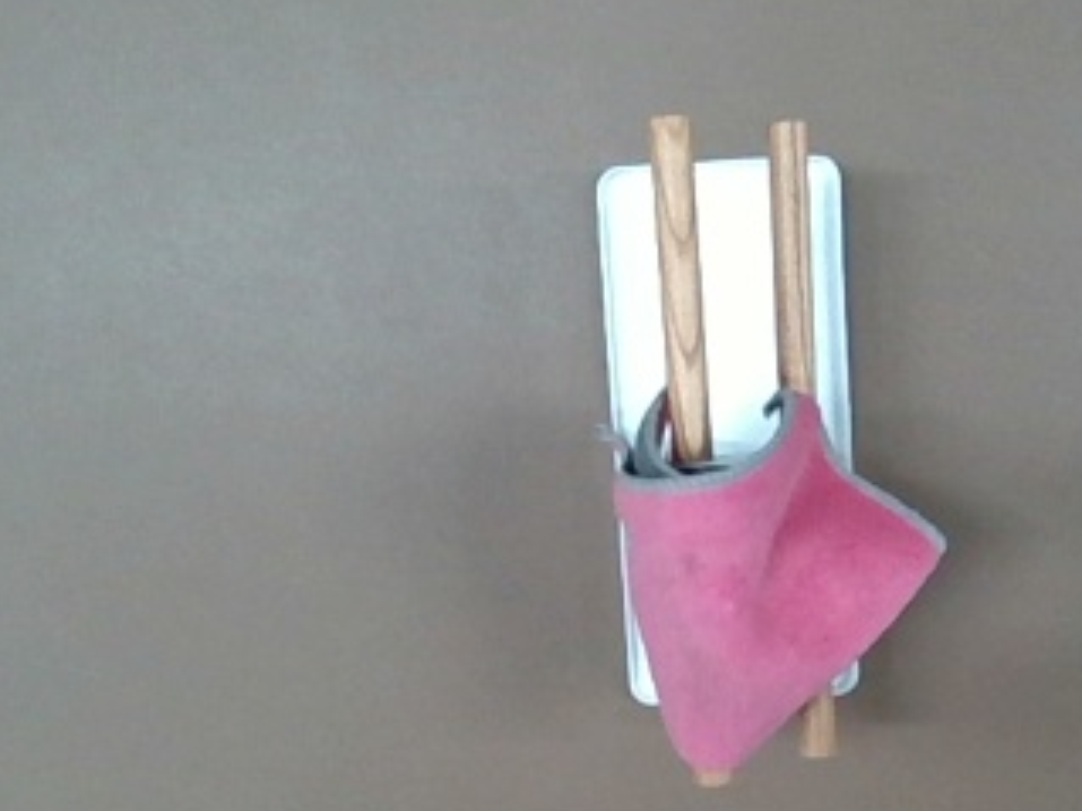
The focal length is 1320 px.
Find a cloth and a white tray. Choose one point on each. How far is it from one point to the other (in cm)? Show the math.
Cloth: pixel (775, 561), depth ≈ 47.3 cm
White tray: pixel (730, 184), depth ≈ 56.1 cm
Offset in the image plane ≈ 16.2 cm
Depth offset = 56.1 - 47.3 = 8.8 cm
Distance = √(offset in the image plane² + depth offset²) = √(16.2² + 8.8²) = 18.4 cm
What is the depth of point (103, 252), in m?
0.58
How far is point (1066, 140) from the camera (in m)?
0.58
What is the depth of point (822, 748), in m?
0.52
